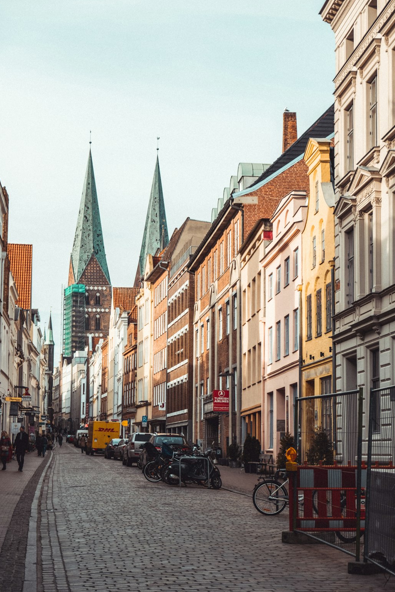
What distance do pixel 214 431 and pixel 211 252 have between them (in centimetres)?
1057

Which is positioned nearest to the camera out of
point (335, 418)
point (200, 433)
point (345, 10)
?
point (335, 418)

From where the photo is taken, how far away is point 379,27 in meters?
23.3

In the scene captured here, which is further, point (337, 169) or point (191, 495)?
point (337, 169)

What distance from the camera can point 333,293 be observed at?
27062mm

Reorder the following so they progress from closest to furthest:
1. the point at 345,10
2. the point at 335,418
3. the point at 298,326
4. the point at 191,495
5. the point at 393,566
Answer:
the point at 393,566
the point at 335,418
the point at 191,495
the point at 345,10
the point at 298,326

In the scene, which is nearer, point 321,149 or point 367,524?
point 367,524

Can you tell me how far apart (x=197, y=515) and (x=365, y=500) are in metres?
5.51

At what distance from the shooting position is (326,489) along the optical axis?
1189 centimetres

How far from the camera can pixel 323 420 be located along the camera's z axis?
12025mm

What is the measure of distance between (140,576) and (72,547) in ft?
8.74

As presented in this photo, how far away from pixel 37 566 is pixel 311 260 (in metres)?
21.7

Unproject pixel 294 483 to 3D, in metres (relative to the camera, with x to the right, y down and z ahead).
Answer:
(1.32, 2.57, 12.28)

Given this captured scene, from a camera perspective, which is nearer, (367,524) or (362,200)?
(367,524)

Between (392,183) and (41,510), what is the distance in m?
11.4

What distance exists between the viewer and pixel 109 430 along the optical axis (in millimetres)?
62072

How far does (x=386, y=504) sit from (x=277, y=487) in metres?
7.47

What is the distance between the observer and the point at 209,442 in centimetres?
5301

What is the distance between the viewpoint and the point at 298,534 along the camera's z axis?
12394 millimetres

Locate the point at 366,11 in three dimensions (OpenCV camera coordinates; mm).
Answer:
(4703, -7935, 24989)

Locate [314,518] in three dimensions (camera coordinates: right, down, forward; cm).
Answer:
(155, 294, 1189)

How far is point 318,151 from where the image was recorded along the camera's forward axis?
101 feet

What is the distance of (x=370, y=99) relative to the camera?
24.7 meters
